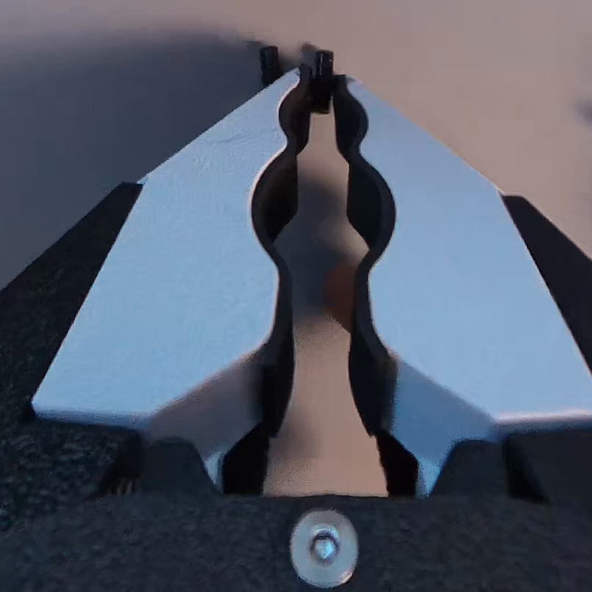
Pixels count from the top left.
Tell me the distance from the viewpoint to the point at (x=185, y=421). Use inches. Answer in a sentence. The estimated depth of the point at (x=185, y=421) from the camera is 2.8 in.
Quick check: how far is the point at (x=185, y=421) from the point at (x=373, y=105) in inches? Answer in a sentence. The distance separating the point at (x=185, y=421) and the point at (x=373, y=105) is roughly 2.8 in.
For this image, is the camera closer to the point at (x=494, y=530) or not, when compared with the point at (x=340, y=334)? True or false? True
At what distance from the camera does the point at (x=88, y=344) appear in inches? Answer in a sentence. From the lens, the point at (x=88, y=344) is about 3.0 in away.
How far is the point at (x=408, y=485) from me, looking through this camera in inches? Answer in a sentence. The distance from the camera to the point at (x=408, y=485) is 6.5 in.
Next: the point at (x=391, y=249) or the point at (x=373, y=105), which is closer to the camera? Answer in a sentence. Of the point at (x=373, y=105) and the point at (x=391, y=249), the one nearer the lens is the point at (x=391, y=249).
What's the as-the-crow-flies distance from the point at (x=494, y=530) to the point at (x=391, y=249) in inches? Answer in a sentence. The 3D distance between the point at (x=494, y=530) and the point at (x=391, y=249) comes to 1.5 in.
Any idea how far the point at (x=408, y=485) is from the point at (x=88, y=344) in inches? Answer in a sentence. distance from the point at (x=408, y=485) to the point at (x=88, y=344) is roughly 4.4 in
